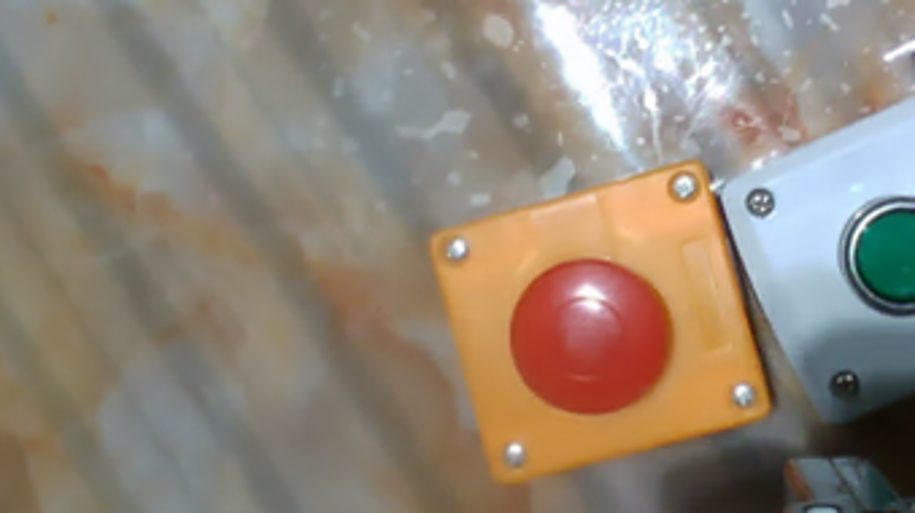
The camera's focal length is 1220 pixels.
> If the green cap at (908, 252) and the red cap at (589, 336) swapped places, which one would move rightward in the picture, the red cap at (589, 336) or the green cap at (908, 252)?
The red cap.
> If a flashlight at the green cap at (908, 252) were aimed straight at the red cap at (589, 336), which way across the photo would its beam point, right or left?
Left.
